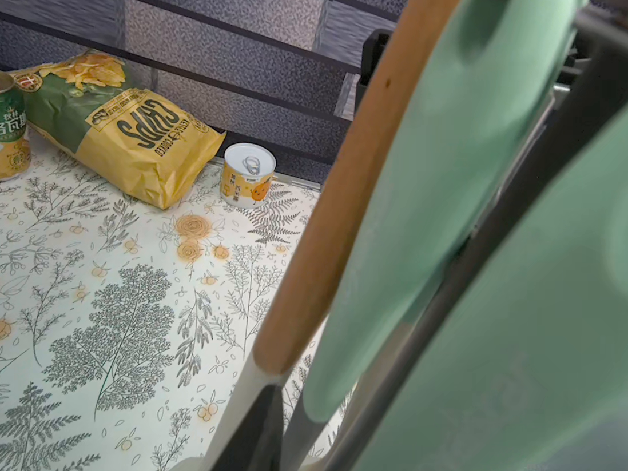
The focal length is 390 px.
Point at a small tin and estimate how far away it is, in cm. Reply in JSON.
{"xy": [250, 162], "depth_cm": 56.9}
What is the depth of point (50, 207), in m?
0.475
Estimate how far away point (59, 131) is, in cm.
49.6
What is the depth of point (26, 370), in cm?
34.1
